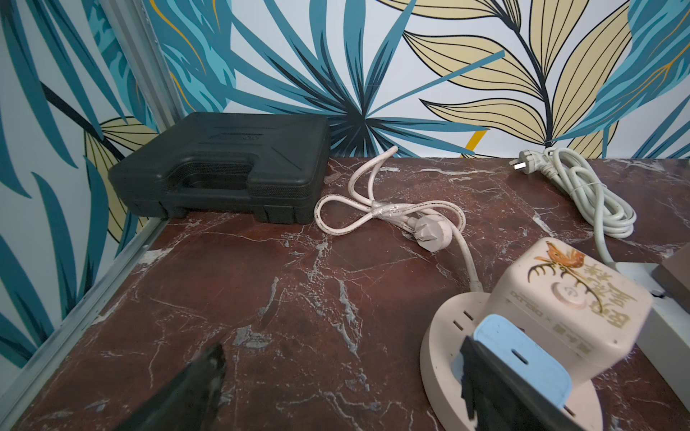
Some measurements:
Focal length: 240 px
Query: How far from the camera would you say the point at (x=109, y=341) is? In cm, please. Reply in plain English.
Result: It's roughly 19.6 centimetres from the lens.
Query: Seen from the camera, which is farther off, the point at (x=387, y=413) or the point at (x=540, y=31)? Reply in plain English.
Result: The point at (x=540, y=31) sits farther back.
Query: Pick the farther one: the point at (x=118, y=347) or the point at (x=587, y=363). Reply in plain English.
Result: The point at (x=118, y=347) lies farther out.
Query: The point at (x=271, y=242) — depth? In cm, please. Reply in plain English.
Result: Close to 27.6 centimetres.
Query: 39 centimetres: is the point at (x=116, y=185) farther than that from the camera?
Result: No
Query: Please compute the straight-line distance between the point at (x=271, y=242) and the point at (x=540, y=31). In cm, please. Reply in plain English.
Result: Looks like 46.3 centimetres.
